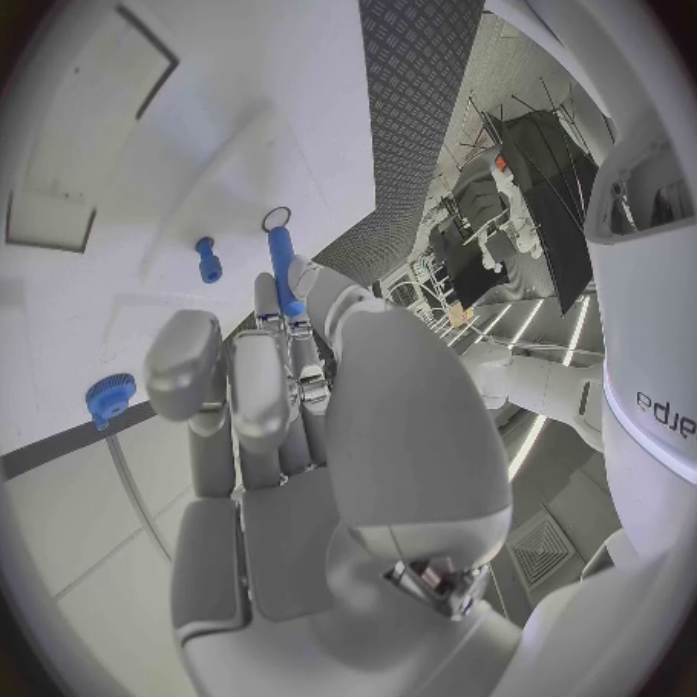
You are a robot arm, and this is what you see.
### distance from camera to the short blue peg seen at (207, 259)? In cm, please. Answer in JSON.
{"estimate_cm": 9.9}

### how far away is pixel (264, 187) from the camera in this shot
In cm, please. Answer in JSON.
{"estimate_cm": 10.3}

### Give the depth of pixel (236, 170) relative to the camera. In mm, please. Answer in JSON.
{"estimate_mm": 81}

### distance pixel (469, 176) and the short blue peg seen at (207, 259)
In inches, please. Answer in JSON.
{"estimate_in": 66.1}

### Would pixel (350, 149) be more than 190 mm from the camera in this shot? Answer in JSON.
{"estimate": false}

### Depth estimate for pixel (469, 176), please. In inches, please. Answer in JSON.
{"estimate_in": 43.9}

